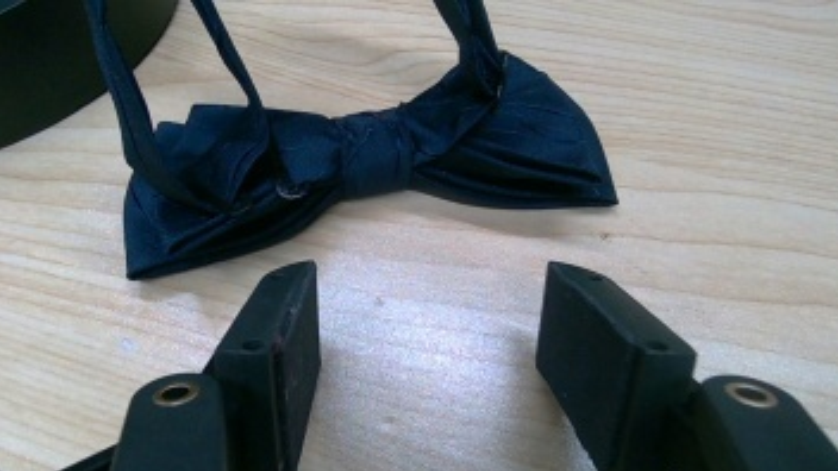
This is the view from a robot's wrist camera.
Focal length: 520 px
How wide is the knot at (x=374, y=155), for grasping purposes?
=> about 0.6 in
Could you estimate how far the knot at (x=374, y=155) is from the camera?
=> about 4.7 in
